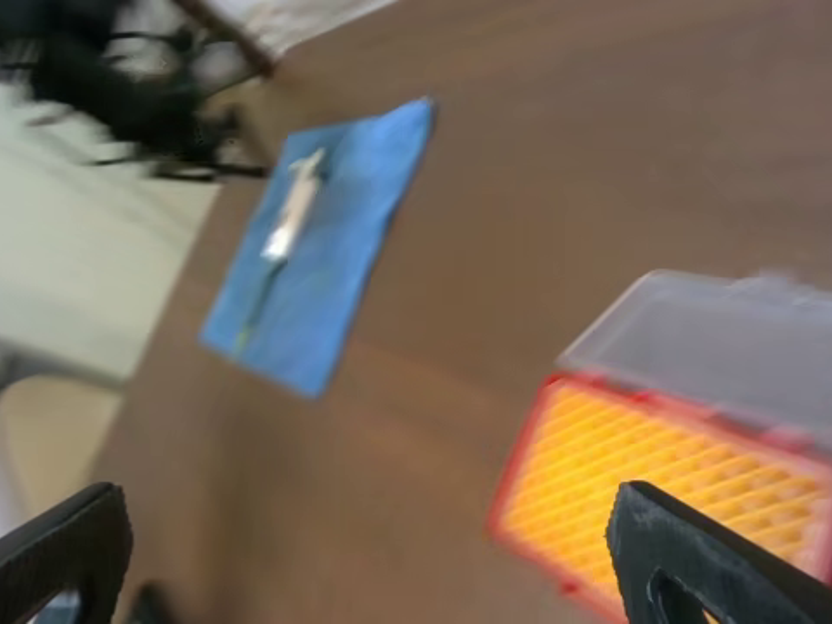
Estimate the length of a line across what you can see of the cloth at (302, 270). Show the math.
True size: about 30.3 cm
Edge pixels: (258, 371), (370, 119)
Apparent size = sqrt((370 - 258)^2 + (371 - 119)^2) = 276 px
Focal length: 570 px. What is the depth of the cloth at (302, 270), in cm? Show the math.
Depth = focal length * true size / apparent size = 570 * 30.3 / 276 = 62.6 cm
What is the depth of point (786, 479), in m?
0.20
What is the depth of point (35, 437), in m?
1.23
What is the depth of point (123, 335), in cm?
156.2
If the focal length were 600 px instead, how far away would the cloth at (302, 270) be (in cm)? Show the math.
Depth = focal length * true size / apparent size = 600 * 30.3 / 276 = 65.9 cm
